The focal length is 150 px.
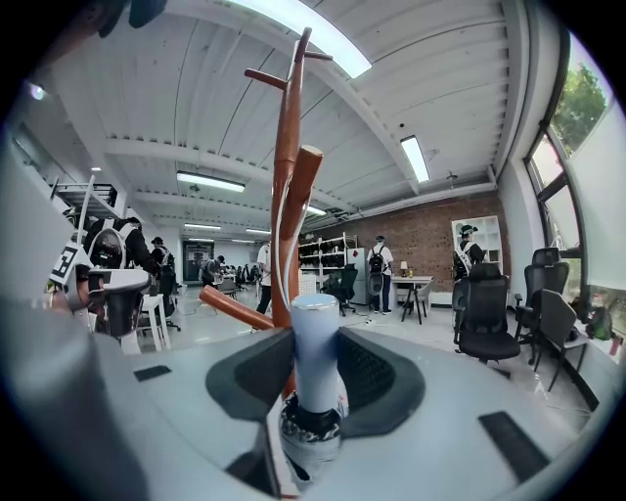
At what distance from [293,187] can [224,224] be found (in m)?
5.623

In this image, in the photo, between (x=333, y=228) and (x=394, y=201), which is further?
(x=333, y=228)

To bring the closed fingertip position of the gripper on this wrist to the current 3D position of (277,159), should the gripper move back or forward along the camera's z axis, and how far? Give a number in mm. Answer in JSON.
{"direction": "forward", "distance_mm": 52}

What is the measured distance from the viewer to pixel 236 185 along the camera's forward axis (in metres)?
2.232

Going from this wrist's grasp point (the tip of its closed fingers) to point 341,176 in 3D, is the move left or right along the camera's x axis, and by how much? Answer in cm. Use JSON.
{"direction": "right", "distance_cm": 53.2}

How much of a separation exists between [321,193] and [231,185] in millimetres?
2034

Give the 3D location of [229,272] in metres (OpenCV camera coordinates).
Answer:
(-3.161, 0.709, 4.917)

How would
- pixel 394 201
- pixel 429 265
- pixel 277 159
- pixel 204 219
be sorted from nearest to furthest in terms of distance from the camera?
pixel 277 159 < pixel 429 265 < pixel 394 201 < pixel 204 219

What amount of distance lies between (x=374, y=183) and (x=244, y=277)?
16.900 ft

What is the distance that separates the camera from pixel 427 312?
252.2 cm

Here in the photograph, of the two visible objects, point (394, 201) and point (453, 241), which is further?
point (394, 201)

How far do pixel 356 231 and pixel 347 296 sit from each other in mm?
2157

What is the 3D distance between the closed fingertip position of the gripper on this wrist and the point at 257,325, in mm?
76

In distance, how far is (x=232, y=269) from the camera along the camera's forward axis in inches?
198.38

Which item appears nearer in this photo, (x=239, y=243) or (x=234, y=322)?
(x=234, y=322)

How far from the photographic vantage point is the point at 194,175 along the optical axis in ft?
5.903

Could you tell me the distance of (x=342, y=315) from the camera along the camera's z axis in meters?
2.989

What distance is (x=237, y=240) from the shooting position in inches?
198.31

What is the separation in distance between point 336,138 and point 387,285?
2846mm

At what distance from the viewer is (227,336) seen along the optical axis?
6.656ft

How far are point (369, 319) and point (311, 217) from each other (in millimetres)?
3616

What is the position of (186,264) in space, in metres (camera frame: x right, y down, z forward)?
(-4.954, 0.443, 4.576)

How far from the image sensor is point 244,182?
277.9cm

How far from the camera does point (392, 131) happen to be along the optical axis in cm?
157.6

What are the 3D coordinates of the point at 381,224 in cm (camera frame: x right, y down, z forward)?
(183.0, -79.4, 387.8)

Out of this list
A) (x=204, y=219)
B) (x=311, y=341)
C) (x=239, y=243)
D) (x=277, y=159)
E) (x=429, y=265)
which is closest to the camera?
(x=311, y=341)

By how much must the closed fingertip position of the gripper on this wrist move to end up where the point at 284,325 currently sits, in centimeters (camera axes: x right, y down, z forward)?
(-2.7, 2.4, 4.1)
